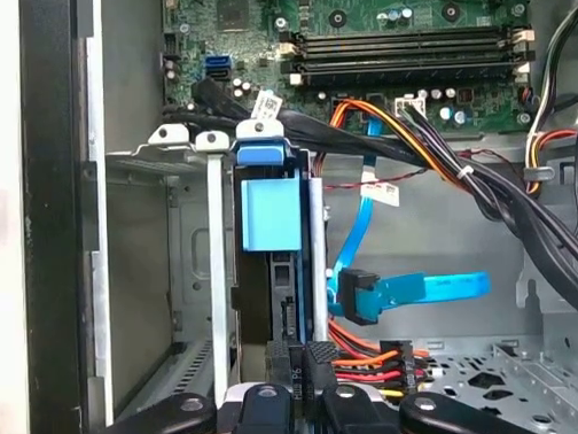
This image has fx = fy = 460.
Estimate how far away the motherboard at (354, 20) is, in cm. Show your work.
Actual span: about 24.3 cm
Edges: (164, 20), (528, 20)
Apparent span = 528 - 164 = 364 px
Distance from the camera = focal length * actual span / apparent span = 460 * 24.3 / 364 = 30.7 cm
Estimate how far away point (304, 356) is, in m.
0.153
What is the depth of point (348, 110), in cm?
27.6
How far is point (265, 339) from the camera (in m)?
0.170
